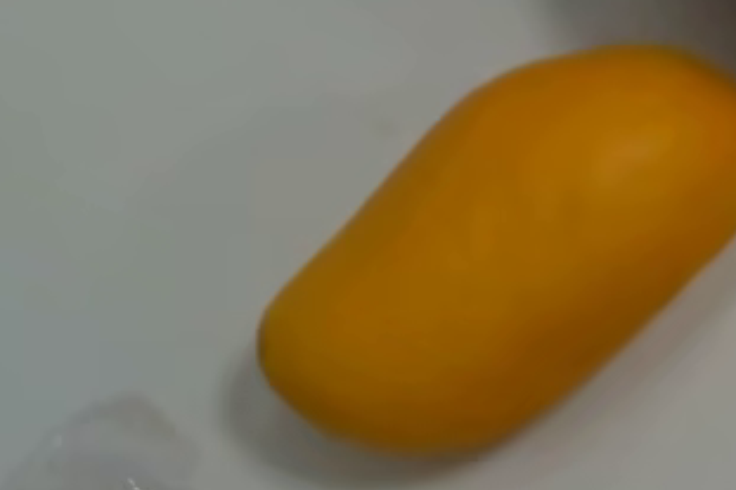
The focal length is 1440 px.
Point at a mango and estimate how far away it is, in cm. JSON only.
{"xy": [566, 200], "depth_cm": 30.2}
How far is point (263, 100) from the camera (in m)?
0.39
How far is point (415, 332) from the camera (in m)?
0.31
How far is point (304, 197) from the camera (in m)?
0.38
